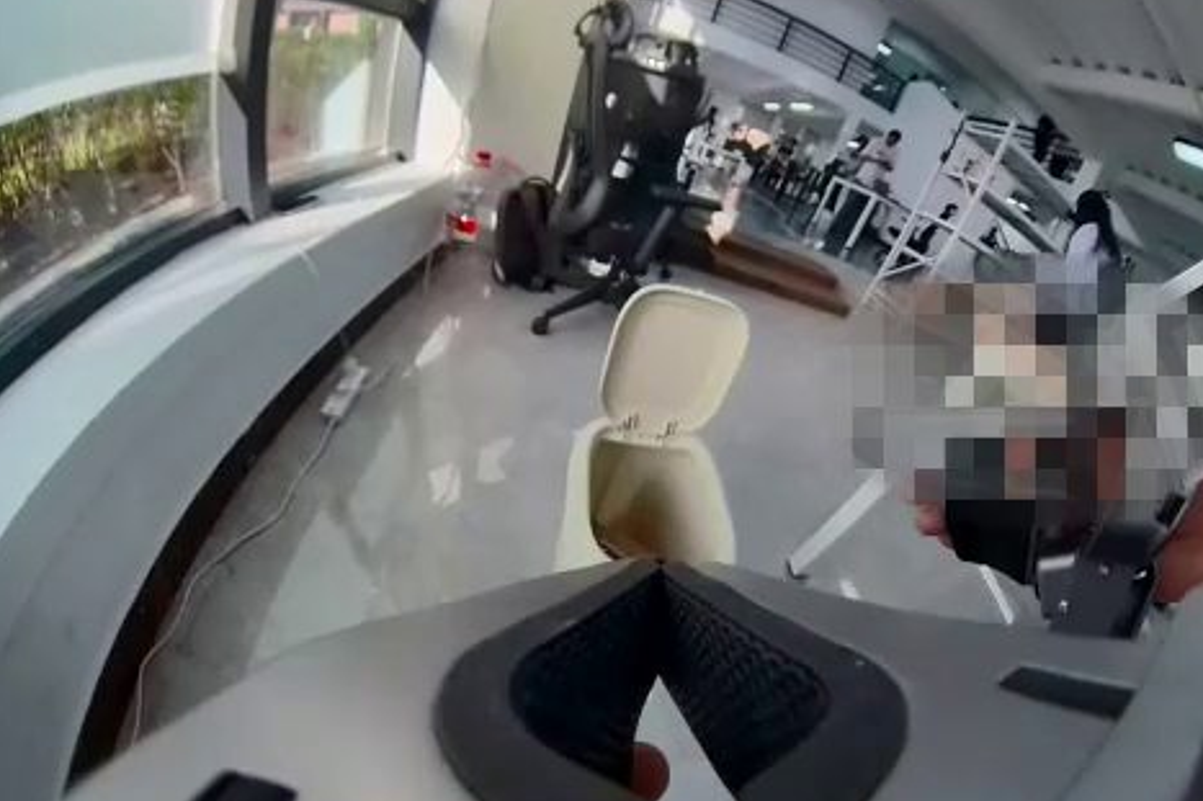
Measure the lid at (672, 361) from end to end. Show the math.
Physical size ≈ 18.2 cm
Edge pixels: (612, 341), (730, 380)
Size in pixels = √((730 − 612)² + (380 − 341)²) = 124 px
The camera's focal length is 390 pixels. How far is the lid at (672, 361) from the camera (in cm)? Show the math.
Depth = focal length × physical size ÷ size in pixels = 390 × 18.2 ÷ 124 = 57.2 cm
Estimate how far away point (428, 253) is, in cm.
142.0
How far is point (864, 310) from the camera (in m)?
3.105
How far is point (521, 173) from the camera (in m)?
1.502
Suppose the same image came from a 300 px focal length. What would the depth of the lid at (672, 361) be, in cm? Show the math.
Depth = focal length × physical size ÷ size in pixels = 300 × 18.2 ÷ 124 = 44.0 cm
